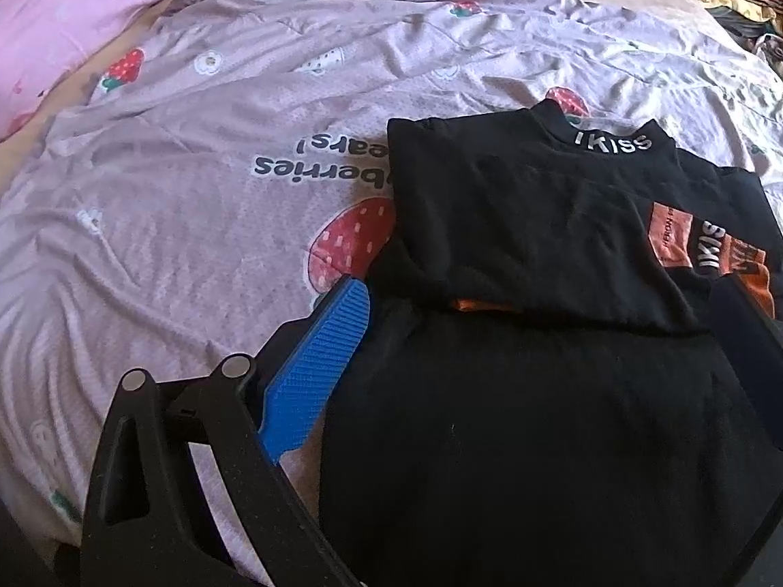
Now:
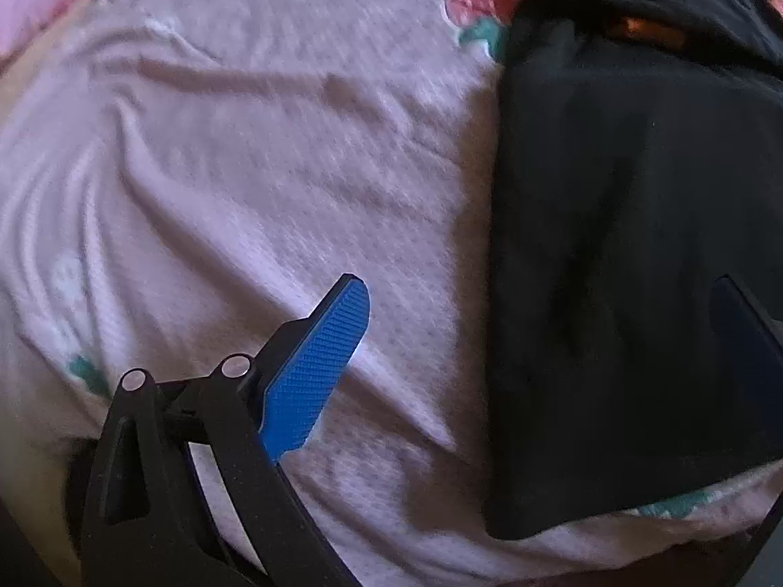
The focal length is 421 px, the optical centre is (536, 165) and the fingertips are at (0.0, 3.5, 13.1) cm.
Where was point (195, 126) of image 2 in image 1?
[119, 352]
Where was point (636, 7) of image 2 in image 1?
[467, 292]
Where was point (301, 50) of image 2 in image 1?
[193, 295]
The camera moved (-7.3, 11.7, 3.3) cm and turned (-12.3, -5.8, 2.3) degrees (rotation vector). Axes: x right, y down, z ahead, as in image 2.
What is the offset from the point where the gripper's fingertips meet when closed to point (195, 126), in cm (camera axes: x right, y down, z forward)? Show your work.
In image 1: (119, 352)
Lens distortion: too large to triangulate
Depth ≈ 16.3 cm
Right of the camera ≈ -17.5 cm
Down from the camera ≈ -2.0 cm
From the fingertips = (right, down, depth) − fingertips = (-17.5, -2.0, 16.3) − (0.0, 3.5, 13.1) = (-17.5, -5.5, 3.2) cm
Is that point where the fingertips would close? no
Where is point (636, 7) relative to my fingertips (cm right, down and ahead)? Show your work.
In image 1: (467, 292)
Lens distortion: too large to triangulate
Depth ≈ 23.5 cm
Right of the camera ≈ 6.0 cm
Down from the camera ≈ -9.5 cm
From the fingertips = (right, down, depth) − fingertips = (6.0, -9.5, 23.5) − (0.0, 3.5, 13.1) = (6.0, -13.0, 10.4) cm
Is that point where the fingertips would close? no
